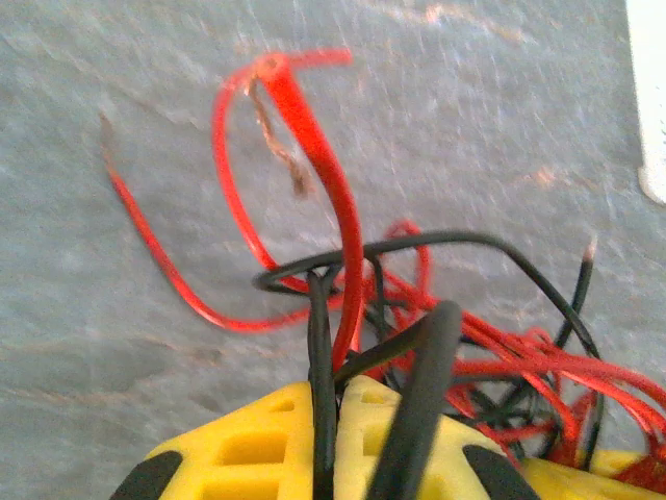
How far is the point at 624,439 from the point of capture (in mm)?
203

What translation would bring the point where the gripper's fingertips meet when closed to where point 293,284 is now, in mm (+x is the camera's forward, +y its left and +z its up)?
(51, 13, 23)

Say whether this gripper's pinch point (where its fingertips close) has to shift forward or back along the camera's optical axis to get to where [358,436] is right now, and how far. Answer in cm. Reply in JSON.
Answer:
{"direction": "back", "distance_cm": 2.7}

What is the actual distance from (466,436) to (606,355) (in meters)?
0.197

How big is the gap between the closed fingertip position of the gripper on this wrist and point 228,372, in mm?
48

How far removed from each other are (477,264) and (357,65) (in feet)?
0.358

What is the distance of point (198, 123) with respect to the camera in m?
0.148

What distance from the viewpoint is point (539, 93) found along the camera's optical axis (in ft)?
0.849

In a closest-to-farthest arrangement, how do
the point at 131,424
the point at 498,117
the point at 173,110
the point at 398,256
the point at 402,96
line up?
the point at 131,424, the point at 173,110, the point at 398,256, the point at 402,96, the point at 498,117

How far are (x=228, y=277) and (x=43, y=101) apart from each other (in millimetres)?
79

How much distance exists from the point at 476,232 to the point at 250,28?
5.29 inches

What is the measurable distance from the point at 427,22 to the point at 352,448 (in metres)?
0.233

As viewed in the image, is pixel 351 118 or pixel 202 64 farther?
pixel 351 118

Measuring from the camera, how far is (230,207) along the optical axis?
0.473 feet

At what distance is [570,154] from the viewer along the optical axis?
255 mm

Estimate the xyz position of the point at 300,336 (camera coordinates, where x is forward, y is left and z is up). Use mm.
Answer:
(142, 10, -30)

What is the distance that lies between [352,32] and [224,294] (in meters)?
0.143

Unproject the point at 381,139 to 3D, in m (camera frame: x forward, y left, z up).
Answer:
(0.186, -0.024, 0.051)

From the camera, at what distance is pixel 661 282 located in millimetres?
261

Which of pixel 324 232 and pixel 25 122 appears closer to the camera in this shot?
pixel 25 122

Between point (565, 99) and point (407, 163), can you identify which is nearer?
point (407, 163)

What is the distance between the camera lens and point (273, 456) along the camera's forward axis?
7.1 cm

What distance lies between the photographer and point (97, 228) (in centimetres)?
12.3

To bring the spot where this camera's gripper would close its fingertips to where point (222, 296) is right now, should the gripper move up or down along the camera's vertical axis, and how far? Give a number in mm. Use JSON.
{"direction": "up", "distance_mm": 20}

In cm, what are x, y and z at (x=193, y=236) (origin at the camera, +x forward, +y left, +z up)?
(13.6, 4.5, 0.5)

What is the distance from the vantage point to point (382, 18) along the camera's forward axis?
0.210 m

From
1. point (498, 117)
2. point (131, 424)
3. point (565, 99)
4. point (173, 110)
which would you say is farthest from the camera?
point (565, 99)
